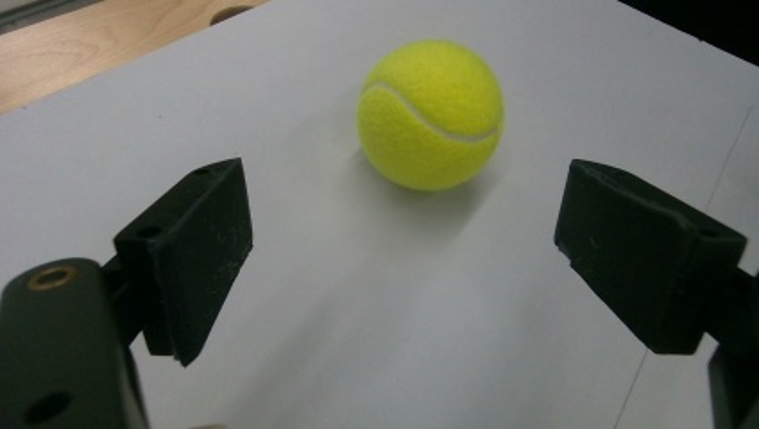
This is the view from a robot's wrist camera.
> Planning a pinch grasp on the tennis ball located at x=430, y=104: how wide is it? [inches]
Close to 2.4 inches.
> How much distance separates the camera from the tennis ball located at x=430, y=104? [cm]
About 14.8 centimeters.
